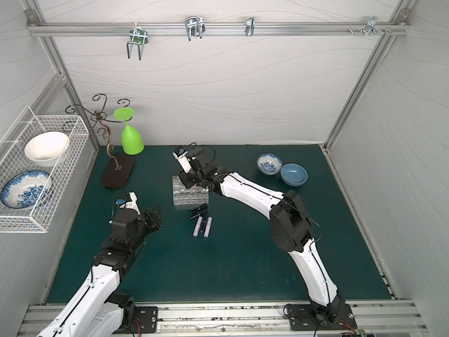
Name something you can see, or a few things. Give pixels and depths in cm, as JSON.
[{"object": "blue floral bowl", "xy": [269, 164], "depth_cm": 114.4}, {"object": "metal hook", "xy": [371, 25], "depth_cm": 78.8}, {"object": "metal clip hook", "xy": [249, 28], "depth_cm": 80.0}, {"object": "green plastic goblet", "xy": [132, 143], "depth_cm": 93.6}, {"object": "white bowl", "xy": [51, 145], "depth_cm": 73.6}, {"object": "white wire basket", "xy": [19, 186], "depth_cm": 64.6}]
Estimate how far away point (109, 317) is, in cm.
58.9
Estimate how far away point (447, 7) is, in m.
0.680
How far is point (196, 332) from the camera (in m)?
0.728
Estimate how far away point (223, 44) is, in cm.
89.6
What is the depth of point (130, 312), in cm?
66.1
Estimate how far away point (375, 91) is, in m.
0.950
